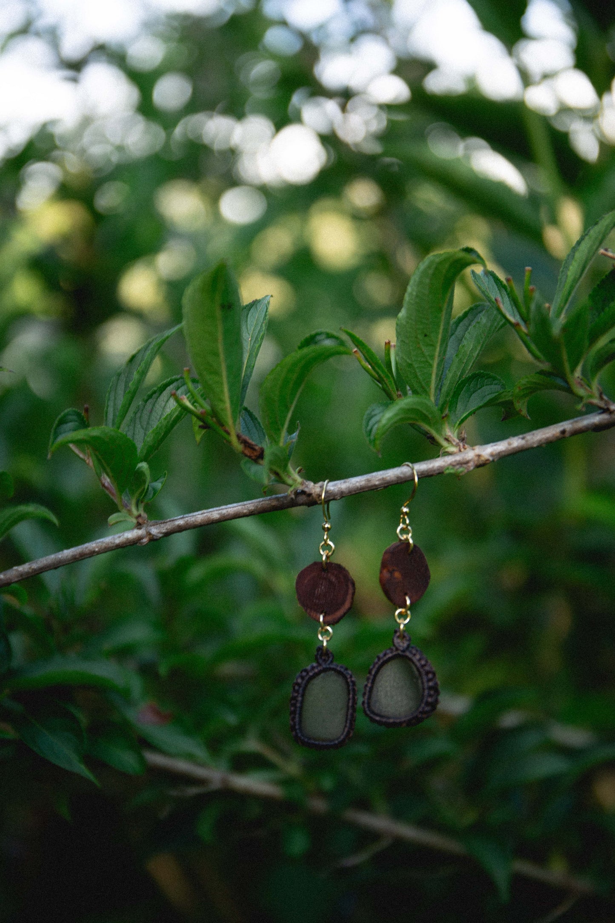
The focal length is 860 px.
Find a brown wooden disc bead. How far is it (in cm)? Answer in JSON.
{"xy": [404, 573], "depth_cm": 18.8}
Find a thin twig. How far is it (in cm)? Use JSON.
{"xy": [358, 817], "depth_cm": 25.2}
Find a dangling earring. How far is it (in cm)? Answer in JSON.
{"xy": [402, 661], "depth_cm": 18.7}
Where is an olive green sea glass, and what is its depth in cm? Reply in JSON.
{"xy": [324, 706], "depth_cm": 18.5}
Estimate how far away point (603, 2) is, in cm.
34.4
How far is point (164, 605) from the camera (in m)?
0.255
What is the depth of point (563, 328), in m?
0.161
